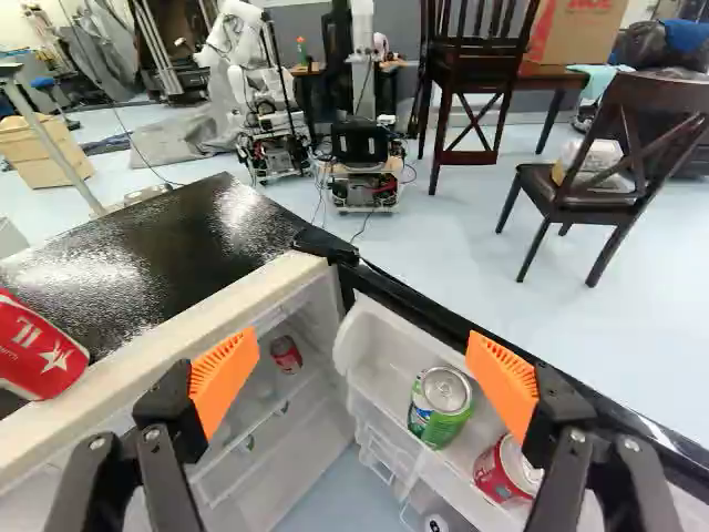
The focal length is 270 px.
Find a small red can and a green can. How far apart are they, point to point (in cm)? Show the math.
Small red can: at (285, 355), depth ~ 60.8 cm
Green can: at (440, 408), depth ~ 26.6 cm
Offset in the image plane ~ 26.2 cm
Depth offset = 60.8 - 26.6 = 34.2 cm
Distance = sqrt(offset in the image plane**2 + depth offset**2) = sqrt(26.2**2 + 34.2**2) = 43.1 cm
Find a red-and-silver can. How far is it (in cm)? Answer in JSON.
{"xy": [509, 470], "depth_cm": 24.4}
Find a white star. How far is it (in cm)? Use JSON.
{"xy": [61, 358], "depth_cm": 24.4}
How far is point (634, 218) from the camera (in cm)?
101.5
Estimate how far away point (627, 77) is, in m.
0.71
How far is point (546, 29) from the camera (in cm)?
155.8
